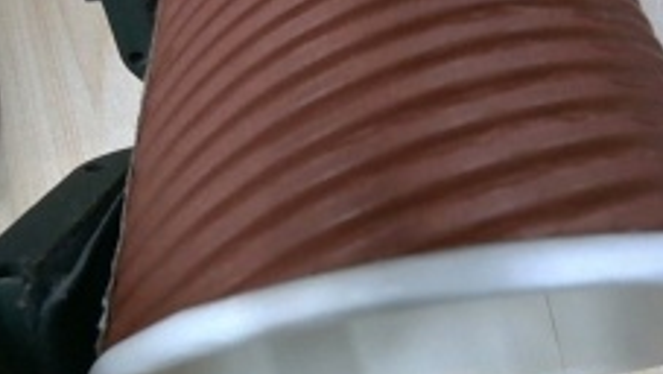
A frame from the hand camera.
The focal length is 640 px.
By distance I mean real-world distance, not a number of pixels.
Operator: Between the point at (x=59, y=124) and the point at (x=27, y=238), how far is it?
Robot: Best guess: 161 mm.
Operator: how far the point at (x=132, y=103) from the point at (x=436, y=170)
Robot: Around 186 mm.
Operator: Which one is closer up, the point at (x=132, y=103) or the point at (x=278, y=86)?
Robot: The point at (x=278, y=86).
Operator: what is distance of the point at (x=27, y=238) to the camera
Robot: The depth is 70 mm.
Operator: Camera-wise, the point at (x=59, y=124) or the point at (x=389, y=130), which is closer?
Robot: The point at (x=389, y=130) is closest.
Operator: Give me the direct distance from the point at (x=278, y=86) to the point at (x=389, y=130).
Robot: Roughly 11 mm in a straight line.
